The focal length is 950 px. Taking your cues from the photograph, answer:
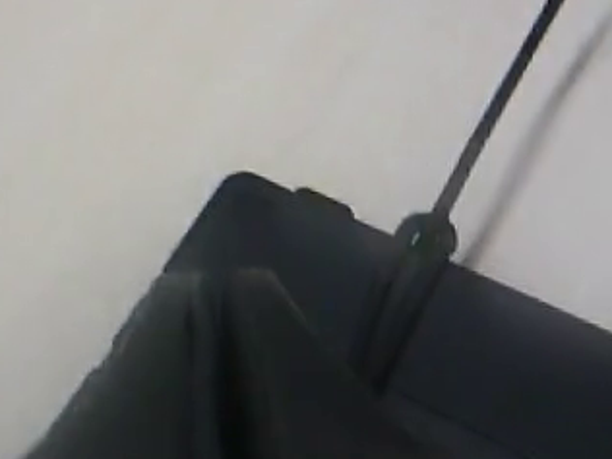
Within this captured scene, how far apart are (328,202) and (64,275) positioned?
160 millimetres

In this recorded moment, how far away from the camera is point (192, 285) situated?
112mm

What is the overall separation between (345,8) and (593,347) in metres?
0.270

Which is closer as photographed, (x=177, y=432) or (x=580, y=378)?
(x=177, y=432)

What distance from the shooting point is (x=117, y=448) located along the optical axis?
0.253 feet

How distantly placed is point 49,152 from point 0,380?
0.137 m

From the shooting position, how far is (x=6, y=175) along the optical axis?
53.2cm

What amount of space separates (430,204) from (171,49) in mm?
190

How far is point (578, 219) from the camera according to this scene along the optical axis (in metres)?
0.466

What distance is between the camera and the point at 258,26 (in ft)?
1.848

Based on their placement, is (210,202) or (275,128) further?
(275,128)

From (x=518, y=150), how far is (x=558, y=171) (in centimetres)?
2.2

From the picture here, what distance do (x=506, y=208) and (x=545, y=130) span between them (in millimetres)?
50

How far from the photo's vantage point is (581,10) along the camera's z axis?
0.531m

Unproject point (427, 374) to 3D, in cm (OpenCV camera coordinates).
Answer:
(4.4, 5.3, 36.5)

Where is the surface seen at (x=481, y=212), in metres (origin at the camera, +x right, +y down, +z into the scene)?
(0.084, -0.009, 0.475)

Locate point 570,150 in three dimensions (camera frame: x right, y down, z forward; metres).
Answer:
(0.130, -0.040, 0.486)

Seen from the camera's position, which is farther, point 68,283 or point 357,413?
point 68,283

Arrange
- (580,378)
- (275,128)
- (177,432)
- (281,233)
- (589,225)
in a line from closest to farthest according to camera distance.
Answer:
1. (177,432)
2. (580,378)
3. (281,233)
4. (589,225)
5. (275,128)

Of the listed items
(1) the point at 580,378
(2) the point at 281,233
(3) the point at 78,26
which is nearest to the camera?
(1) the point at 580,378

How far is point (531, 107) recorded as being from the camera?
50.3cm

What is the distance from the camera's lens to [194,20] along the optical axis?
57.3cm

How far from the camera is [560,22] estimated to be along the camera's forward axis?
1.737 ft
